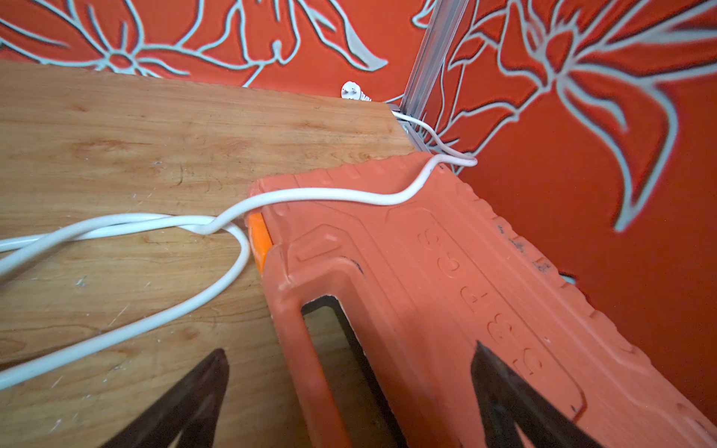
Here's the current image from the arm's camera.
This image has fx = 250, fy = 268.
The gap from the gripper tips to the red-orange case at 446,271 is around 9.5 centimeters.
